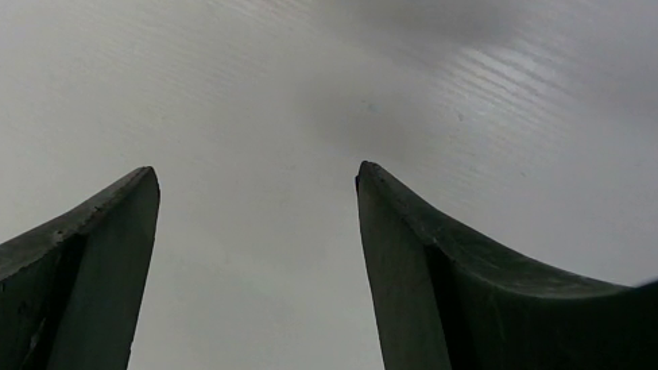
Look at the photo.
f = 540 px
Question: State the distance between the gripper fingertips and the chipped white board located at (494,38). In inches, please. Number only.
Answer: 3.7

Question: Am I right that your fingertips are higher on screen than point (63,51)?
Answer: no

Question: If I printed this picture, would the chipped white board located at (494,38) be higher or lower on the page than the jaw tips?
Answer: higher

